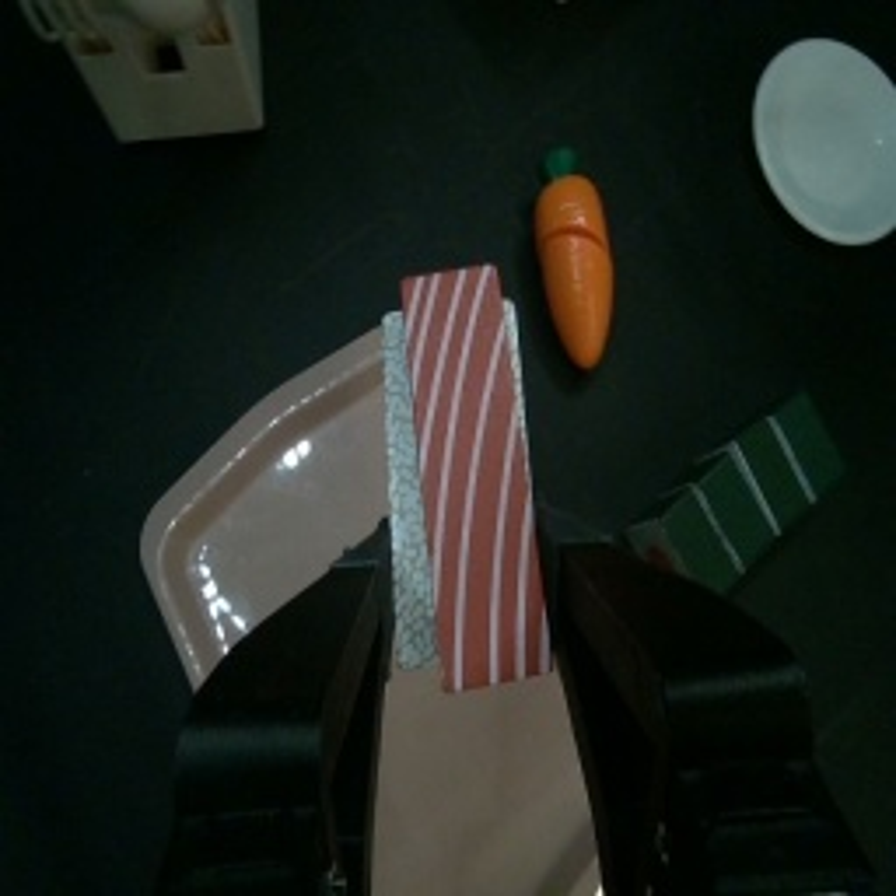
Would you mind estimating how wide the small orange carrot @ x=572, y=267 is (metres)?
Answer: Somewhere near 0.037 metres.
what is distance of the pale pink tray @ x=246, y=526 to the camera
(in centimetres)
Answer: 27.2 centimetres or so.
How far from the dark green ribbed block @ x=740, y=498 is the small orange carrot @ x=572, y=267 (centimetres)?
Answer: Looks like 11.5 centimetres.
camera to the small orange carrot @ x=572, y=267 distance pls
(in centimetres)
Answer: Depth: 27.6 centimetres.
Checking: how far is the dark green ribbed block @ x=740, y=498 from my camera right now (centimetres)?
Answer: The depth is 25.4 centimetres.
